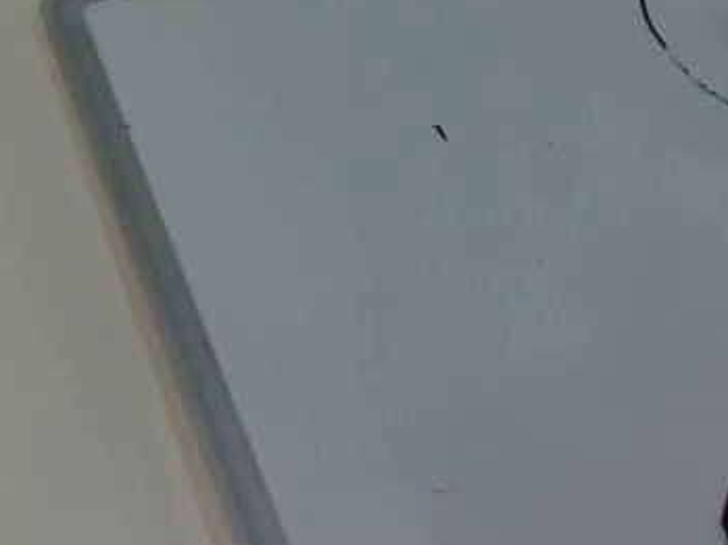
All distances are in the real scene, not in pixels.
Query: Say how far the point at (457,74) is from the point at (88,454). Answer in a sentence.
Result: The direct distance between the point at (457,74) and the point at (88,454) works out to 0.231 m.
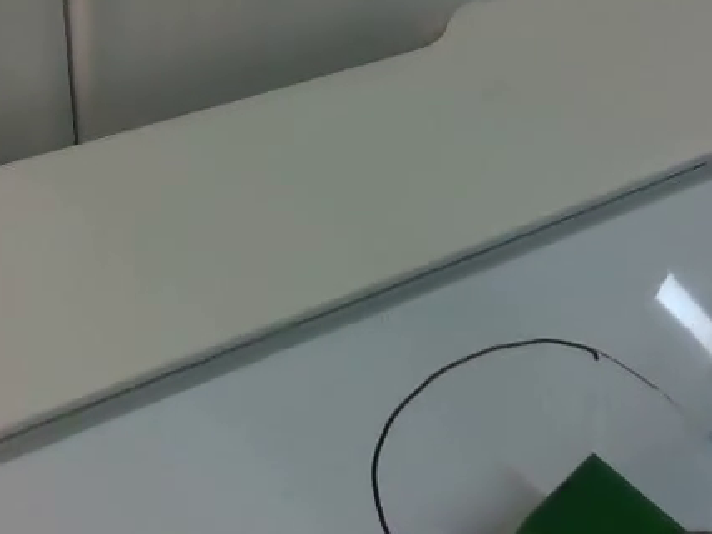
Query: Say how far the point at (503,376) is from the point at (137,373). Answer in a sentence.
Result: The direct distance between the point at (503,376) and the point at (137,373) works out to 0.187 m.
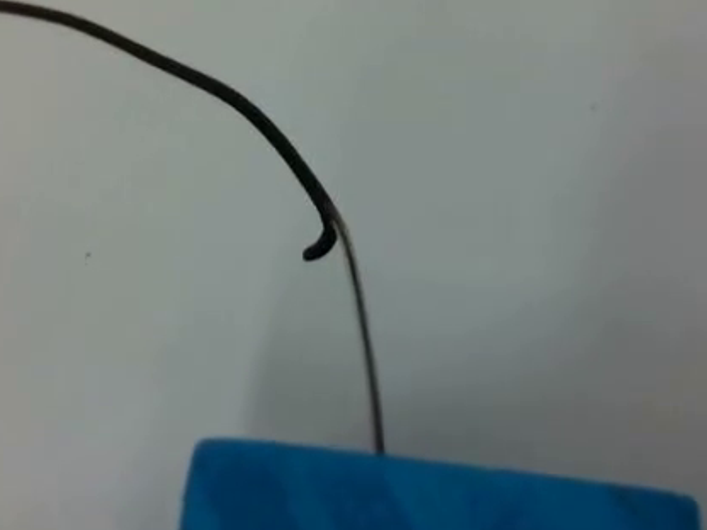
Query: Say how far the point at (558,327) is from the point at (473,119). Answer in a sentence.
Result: The direct distance between the point at (558,327) and the point at (473,119) works out to 0.034 m.
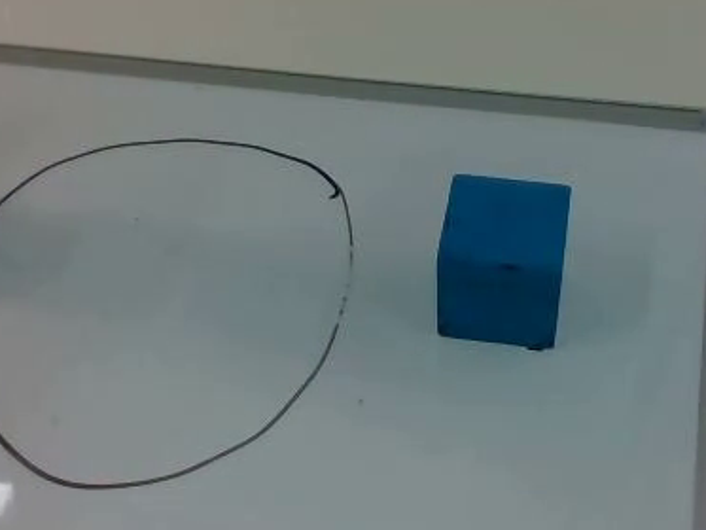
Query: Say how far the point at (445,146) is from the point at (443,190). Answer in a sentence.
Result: The direct distance between the point at (445,146) and the point at (443,190) works out to 0.032 m.
